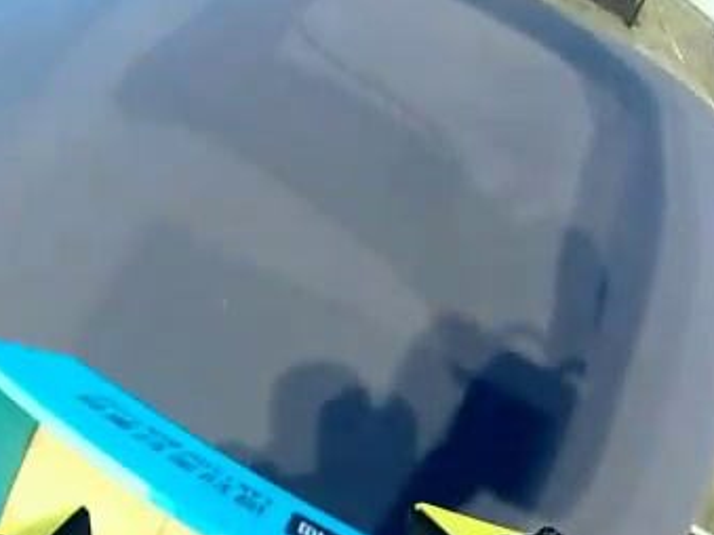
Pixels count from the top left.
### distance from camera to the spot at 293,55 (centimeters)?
42.3 cm.

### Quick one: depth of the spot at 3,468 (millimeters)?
255 mm.

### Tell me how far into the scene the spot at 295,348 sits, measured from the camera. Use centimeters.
32.7 cm.

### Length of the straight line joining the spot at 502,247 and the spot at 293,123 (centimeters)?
21.1 cm.

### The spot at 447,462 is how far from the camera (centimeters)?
30.4 cm.

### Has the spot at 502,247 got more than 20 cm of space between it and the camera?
Yes.

